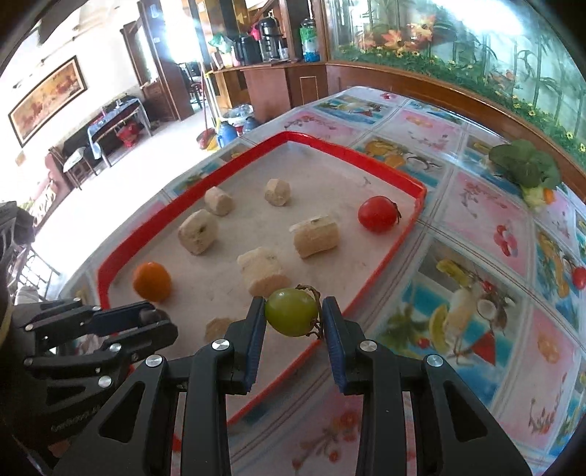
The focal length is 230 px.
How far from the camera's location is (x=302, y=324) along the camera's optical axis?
10.5 cm

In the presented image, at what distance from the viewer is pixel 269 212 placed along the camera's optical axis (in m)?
0.223

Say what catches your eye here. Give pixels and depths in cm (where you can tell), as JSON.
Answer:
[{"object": "green fruit", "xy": [291, 311], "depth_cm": 10.5}, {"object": "patterned tablecloth", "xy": [486, 204]}]

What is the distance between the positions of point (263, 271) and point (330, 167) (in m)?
0.163

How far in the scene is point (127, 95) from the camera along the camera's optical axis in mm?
2791

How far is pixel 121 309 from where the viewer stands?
0.122m

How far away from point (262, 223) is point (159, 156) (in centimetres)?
266.9

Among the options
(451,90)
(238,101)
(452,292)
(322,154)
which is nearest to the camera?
(452,292)

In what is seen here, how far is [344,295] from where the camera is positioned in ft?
0.531

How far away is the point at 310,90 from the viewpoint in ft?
3.801

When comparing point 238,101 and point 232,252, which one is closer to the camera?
point 232,252

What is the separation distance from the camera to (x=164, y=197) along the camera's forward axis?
0.857 feet

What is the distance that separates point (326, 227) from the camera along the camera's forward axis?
169 mm

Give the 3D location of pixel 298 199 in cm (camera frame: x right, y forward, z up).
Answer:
(0.7, 22.9, 4.6)

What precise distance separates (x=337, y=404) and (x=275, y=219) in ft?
0.550

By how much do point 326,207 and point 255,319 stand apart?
0.150 m

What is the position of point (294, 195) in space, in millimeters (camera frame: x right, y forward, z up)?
(4, 234, 52)

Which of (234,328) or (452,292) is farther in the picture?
(452,292)
